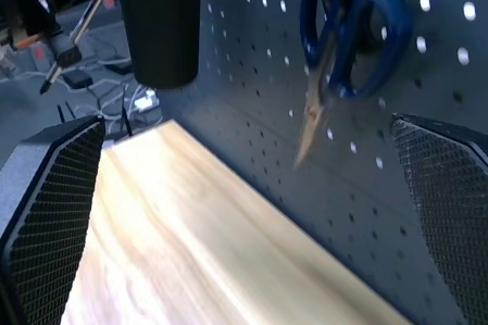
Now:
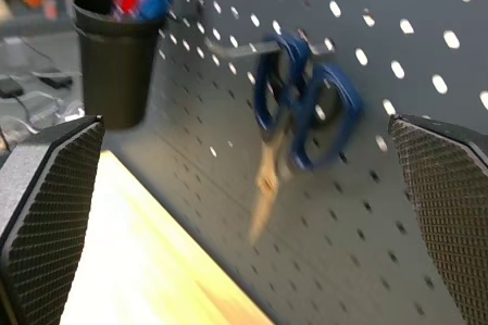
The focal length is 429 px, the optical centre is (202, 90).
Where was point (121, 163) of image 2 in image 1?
[183, 130]
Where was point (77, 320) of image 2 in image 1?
[152, 281]
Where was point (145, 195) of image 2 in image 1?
[210, 159]
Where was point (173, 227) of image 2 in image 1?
[241, 188]
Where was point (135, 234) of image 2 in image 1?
[203, 197]
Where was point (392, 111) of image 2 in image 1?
[471, 15]
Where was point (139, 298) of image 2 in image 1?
[211, 258]
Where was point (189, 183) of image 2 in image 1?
[252, 140]
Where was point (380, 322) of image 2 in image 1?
hidden
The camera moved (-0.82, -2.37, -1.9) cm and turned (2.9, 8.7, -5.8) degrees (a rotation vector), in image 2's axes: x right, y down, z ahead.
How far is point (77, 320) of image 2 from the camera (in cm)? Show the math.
Same point in image 1: (152, 281)
Lens distortion: small
With the camera's turn undone = (152, 281) rotated by (-2.9, -8.7, 5.8) degrees = (61, 305)
Parallax in x = 61 - 77 = -16 px
Pixels from centre = 61 - 202 = -141 px
Depth = (focal length * move right - pixels from centre * move ahead) / parallax = (429 * (-0.82) - (-141) * (-1.9)) / (-16) = (-351.78 - 267.9) / (-16) = -619.68 / (-16) = 38.7 cm
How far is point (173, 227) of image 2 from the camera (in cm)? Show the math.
Same point in image 1: (241, 188)
Lens distortion: small
With the camera's turn undone = (241, 188) rotated by (-2.9, -8.7, 5.8) degrees = (165, 211)
Parallax in y = 211 - 227 = -16 px
Pixels from centre = 211 - 90 = 121 px
Depth = (focal length * move down - pixels from centre * move ahead) / parallax = (429 * (-2.37) - 121 * (-1.9)) / (-16) = (-1016.73 - (-229.9)) / (-16) = -786.83 / (-16) = 49.2 cm
